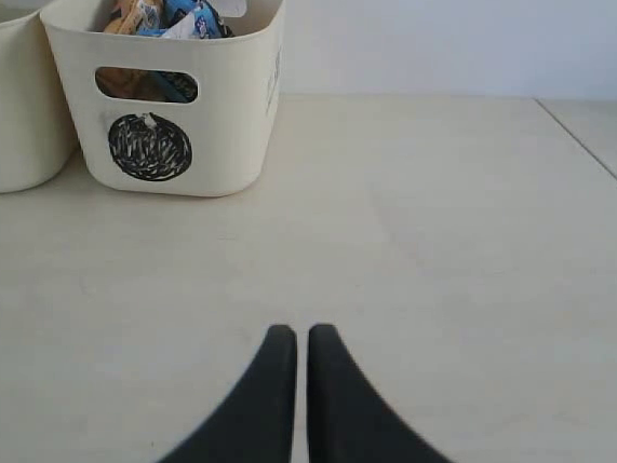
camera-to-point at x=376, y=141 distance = 581 mm.
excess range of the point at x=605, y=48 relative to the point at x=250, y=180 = 169 mm.
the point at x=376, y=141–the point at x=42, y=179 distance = 331 mm.
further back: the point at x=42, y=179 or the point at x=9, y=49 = The point at x=42, y=179.
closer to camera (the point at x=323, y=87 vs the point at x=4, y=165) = The point at x=4, y=165.
